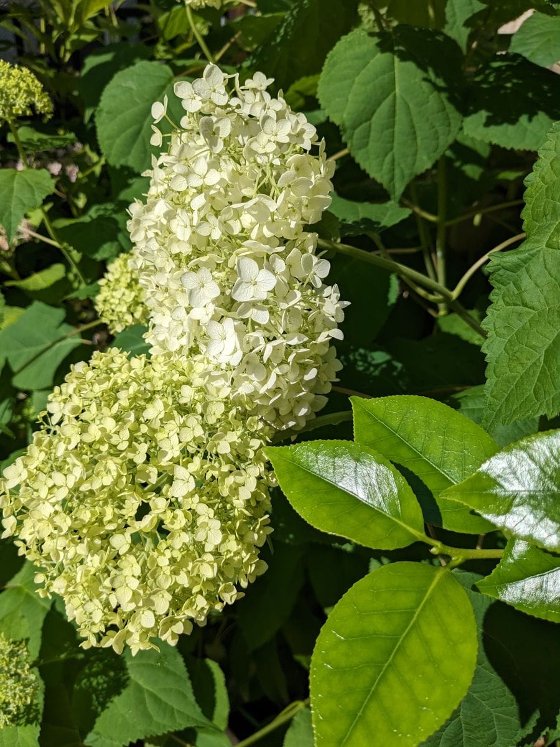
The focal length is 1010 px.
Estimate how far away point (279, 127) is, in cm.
50.6
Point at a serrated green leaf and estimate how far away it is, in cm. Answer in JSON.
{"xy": [393, 99], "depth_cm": 62.3}
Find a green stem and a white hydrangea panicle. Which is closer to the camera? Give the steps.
Green stem: pixel (404, 274), depth ≈ 58.8 cm
White hydrangea panicle: pixel (242, 247), depth ≈ 49.7 cm
Compare the depths: 49.7 < 58.8
Closer to the camera: white hydrangea panicle
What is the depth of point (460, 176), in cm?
72.6
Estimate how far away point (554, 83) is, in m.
0.628
